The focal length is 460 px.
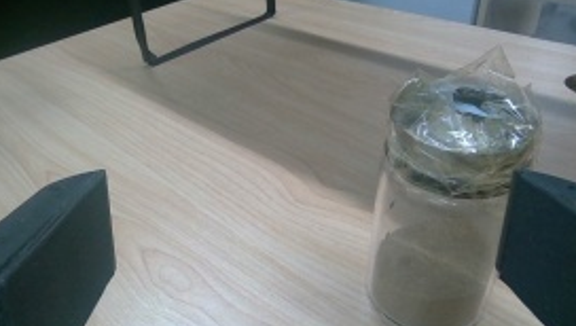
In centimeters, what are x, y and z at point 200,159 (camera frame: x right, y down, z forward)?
(-8.1, -0.3, 42.2)

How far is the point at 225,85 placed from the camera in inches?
21.68

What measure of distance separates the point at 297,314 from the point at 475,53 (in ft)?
1.452

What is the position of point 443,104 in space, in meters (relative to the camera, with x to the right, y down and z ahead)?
(0.070, -0.026, 0.212)

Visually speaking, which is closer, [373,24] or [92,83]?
[92,83]

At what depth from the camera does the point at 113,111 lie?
51.2 cm

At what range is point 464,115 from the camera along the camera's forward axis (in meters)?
0.207

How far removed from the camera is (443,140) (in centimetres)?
19.9

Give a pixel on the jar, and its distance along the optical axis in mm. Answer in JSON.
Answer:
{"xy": [447, 214], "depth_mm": 212}

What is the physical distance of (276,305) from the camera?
0.285 m

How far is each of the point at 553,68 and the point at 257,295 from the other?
0.446 m

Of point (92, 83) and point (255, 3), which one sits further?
point (255, 3)

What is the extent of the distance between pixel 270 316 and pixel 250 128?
0.749 feet

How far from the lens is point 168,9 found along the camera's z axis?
838mm

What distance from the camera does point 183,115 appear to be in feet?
1.629

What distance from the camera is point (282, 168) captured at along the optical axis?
40.5 centimetres

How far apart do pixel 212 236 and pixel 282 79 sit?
27.1cm

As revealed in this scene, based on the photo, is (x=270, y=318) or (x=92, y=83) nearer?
(x=270, y=318)
